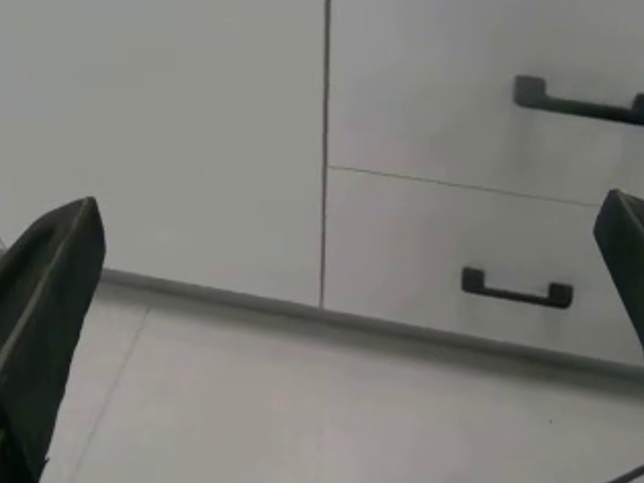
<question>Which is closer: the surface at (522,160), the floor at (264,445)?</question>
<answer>The surface at (522,160).</answer>
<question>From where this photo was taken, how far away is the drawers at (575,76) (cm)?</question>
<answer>44.1 centimeters.</answer>
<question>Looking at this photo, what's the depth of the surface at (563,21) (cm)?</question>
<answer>41.2 centimeters.</answer>
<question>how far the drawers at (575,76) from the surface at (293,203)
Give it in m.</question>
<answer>0.254 meters.</answer>
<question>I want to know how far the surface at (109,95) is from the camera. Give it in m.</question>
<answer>0.530 meters.</answer>
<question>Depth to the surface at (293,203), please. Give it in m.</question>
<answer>0.591 meters.</answer>
